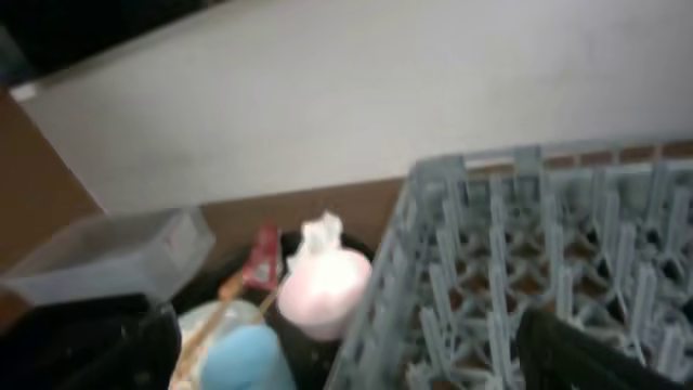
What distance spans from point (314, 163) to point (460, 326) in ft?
1.540

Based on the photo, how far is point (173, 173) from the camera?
0.855 m

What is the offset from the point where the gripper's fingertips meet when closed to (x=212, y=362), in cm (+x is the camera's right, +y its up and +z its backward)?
(-12.0, -12.0, -22.6)

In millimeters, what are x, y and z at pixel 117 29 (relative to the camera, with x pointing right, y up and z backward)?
(-434, 314, -667)

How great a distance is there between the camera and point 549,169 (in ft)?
1.447

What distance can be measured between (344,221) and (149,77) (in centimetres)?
50.6

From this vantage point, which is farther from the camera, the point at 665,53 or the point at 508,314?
the point at 665,53

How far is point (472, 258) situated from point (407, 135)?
0.299 meters

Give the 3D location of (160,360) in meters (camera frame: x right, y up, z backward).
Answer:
(-0.045, -0.041, -0.085)

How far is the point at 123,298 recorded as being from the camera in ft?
1.812

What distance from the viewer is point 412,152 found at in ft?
2.186

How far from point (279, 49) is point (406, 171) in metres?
0.325

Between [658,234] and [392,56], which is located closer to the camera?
[658,234]

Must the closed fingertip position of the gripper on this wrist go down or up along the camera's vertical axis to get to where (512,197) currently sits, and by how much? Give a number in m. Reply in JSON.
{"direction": "up", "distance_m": 0.029}

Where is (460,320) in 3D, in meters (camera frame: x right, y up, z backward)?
(0.116, -0.126, -0.347)

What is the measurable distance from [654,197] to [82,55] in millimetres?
986

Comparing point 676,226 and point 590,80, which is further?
point 590,80

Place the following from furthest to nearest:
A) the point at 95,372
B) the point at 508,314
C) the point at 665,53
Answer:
the point at 665,53 → the point at 508,314 → the point at 95,372

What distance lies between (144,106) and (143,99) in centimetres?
1.8

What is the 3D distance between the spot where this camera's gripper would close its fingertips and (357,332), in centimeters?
20.4

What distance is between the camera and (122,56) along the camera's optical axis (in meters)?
0.710

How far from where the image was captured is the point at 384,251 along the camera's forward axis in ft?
1.132

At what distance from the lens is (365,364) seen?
0.284 metres

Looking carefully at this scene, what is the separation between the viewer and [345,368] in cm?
26.6

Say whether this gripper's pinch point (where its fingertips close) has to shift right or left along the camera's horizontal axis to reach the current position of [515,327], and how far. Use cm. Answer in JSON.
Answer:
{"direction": "right", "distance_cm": 16.2}

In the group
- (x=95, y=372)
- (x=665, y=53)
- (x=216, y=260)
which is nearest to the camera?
(x=95, y=372)

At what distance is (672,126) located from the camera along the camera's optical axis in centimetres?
52.7
